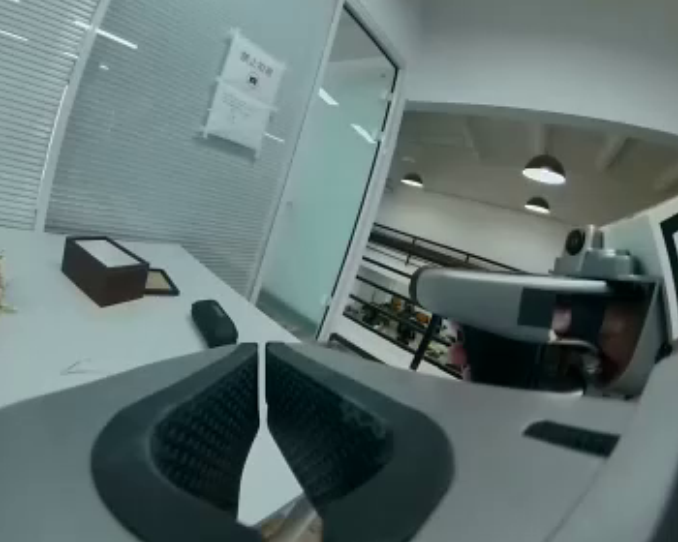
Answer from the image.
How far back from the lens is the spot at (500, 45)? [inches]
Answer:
73.4 inches
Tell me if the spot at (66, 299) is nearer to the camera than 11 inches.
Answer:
no
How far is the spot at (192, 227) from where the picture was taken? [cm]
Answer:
114.5 centimeters
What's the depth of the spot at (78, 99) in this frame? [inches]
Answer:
22.6 inches
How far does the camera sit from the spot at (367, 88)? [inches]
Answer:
77.2 inches
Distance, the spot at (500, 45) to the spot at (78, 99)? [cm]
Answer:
282.2 centimeters
